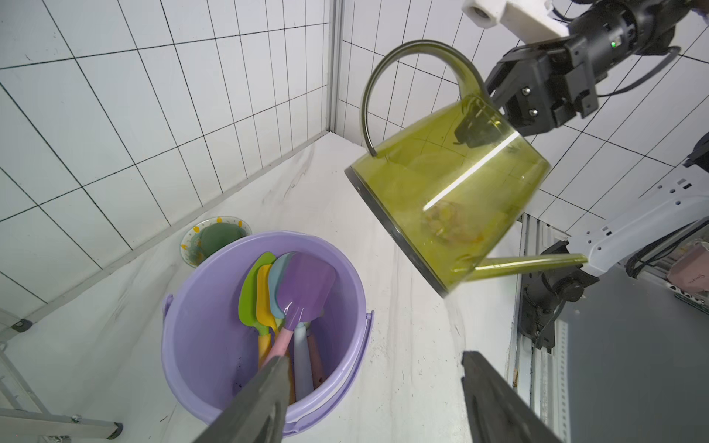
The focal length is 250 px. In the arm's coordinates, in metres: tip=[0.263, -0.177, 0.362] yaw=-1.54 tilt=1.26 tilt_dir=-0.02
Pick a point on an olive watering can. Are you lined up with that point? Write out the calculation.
Olive watering can: at (447, 183)
Where the gripper would land if it went straight down: below the image
Gap right in the image ≈ 0.056 m
Gap up in the image ≈ 0.109 m
Image right, in the arm's axes = (cos(yaw), sin(yaw)) = (cos(-1.54), sin(-1.54)) = (0.031, -1.000)
Image up, in the arm's axes = (-sin(yaw), cos(yaw)) = (1.000, 0.031)
Move = gap right * image right + gap up * image up = 0.056 * (0.031, -1.000) + 0.109 * (1.000, 0.031) = (0.111, -0.053) m
New position = tip + move = (0.263, -0.177) + (0.111, -0.053) = (0.374, -0.230) m
Distance to move = sqrt(0.111^2 + (-0.053)^2) = 0.123 m
Lined up (within 0.02 m)? 0.123 >= 0.02, so no
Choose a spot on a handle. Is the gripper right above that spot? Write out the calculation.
Handle: at (301, 356)
Where the gripper would land if it went straight down: below the image
Gap right in the image ≈ -0.048 m
Gap up in the image ≈ 0.091 m
Image right, in the arm's axes = (cos(yaw), sin(yaw)) = (cos(-1.54), sin(-1.54)) = (0.031, -1.000)
Image up, in the arm's axes = (-sin(yaw), cos(yaw)) = (1.000, 0.031)
Move = gap right * image right + gap up * image up = -0.048 * (0.031, -1.000) + 0.091 * (1.000, 0.031) = (0.090, 0.051) m
New position = tip + move = (0.263, -0.177) + (0.090, 0.051) = (0.353, -0.126) m
Distance to move = sqrt(0.090^2 + 0.051^2) = 0.103 m
Lined up (within 0.02 m)? 0.103 >= 0.02, so no
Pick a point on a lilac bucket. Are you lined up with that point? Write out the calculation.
Lilac bucket: at (210, 346)
Where the gripper would land if it went straight down: below the image
Gap right in the image ≈ -0.153 m
Gap up in the image ≈ 0.081 m
Image right, in the arm's axes = (cos(yaw), sin(yaw)) = (cos(-1.54), sin(-1.54)) = (0.031, -1.000)
Image up, in the arm's axes = (-sin(yaw), cos(yaw)) = (1.000, 0.031)
Move = gap right * image right + gap up * image up = -0.153 * (0.031, -1.000) + 0.081 * (1.000, 0.031) = (0.076, 0.156) m
New position = tip + move = (0.263, -0.177) + (0.076, 0.156) = (0.339, -0.021) m
Distance to move = sqrt(0.076^2 + 0.156^2) = 0.174 m
Lined up (within 0.02 m)? 0.174 >= 0.02, so no
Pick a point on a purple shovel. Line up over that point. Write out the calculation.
Purple shovel: at (308, 277)
Where the gripper would land if it went straight down: below the image
Gap right in the image ≈ -0.049 m
Gap up in the image ≈ 0.163 m
Image right, in the arm's axes = (cos(yaw), sin(yaw)) = (cos(-1.54), sin(-1.54)) = (0.031, -1.000)
Image up, in the arm's axes = (-sin(yaw), cos(yaw)) = (1.000, 0.031)
Move = gap right * image right + gap up * image up = -0.049 * (0.031, -1.000) + 0.163 * (1.000, 0.031) = (0.161, 0.054) m
New position = tip + move = (0.263, -0.177) + (0.161, 0.054) = (0.424, -0.123) m
Distance to move = sqrt(0.161^2 + 0.054^2) = 0.170 m
Already lined up (within 0.02 m)? 0.170 >= 0.02, so no
